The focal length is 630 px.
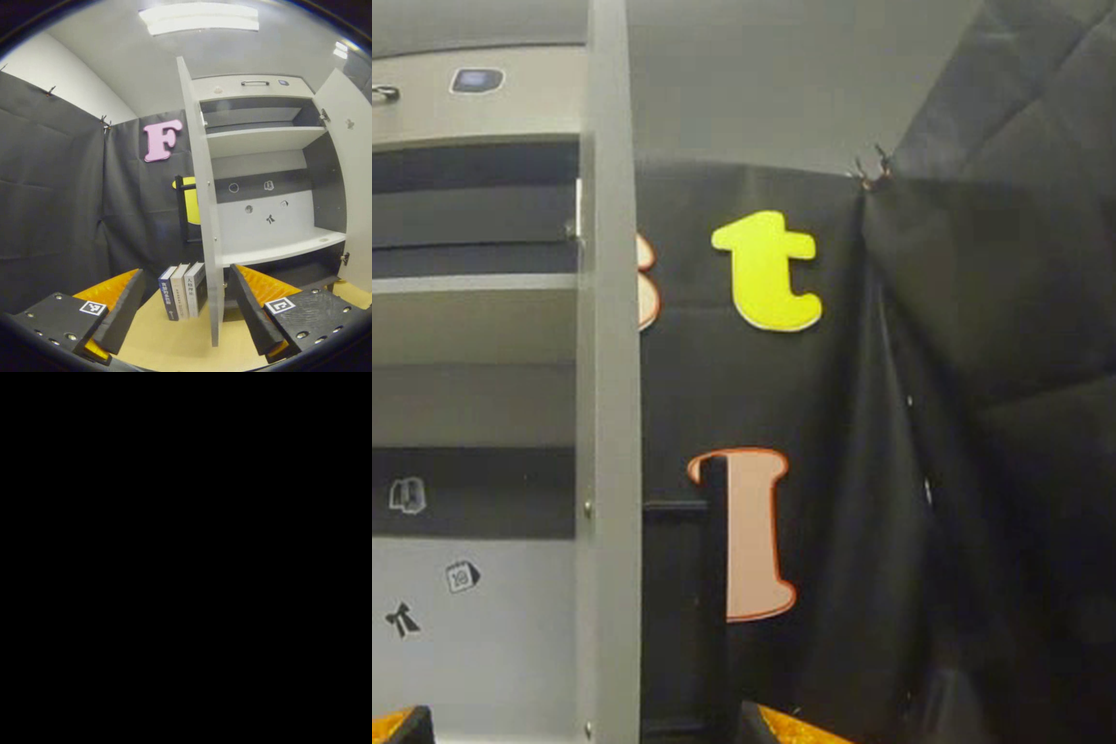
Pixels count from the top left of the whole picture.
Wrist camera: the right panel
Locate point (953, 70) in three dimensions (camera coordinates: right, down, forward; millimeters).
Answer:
(112, -169, 261)

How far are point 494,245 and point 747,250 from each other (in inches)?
7.47

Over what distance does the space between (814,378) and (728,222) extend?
0.13 metres

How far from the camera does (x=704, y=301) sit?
383 mm

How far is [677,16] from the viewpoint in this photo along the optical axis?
0.47m

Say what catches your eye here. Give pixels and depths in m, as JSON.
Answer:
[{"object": "back panel", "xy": [396, 596], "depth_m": 0.191}]

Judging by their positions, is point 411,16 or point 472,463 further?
point 411,16

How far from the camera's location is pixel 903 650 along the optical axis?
1.055 ft

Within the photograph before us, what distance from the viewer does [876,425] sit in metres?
0.37

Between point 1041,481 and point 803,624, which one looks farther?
point 803,624

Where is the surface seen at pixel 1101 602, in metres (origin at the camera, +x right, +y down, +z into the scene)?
(0.150, 0.093, 0.203)

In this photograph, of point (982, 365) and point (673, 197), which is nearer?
point (982, 365)

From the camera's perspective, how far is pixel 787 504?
35.8 centimetres

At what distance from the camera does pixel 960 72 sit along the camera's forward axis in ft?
0.84

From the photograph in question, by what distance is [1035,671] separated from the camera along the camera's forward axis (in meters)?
0.24

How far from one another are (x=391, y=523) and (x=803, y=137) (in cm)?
46.5

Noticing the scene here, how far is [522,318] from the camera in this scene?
0.568ft

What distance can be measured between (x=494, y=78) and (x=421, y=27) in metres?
0.30
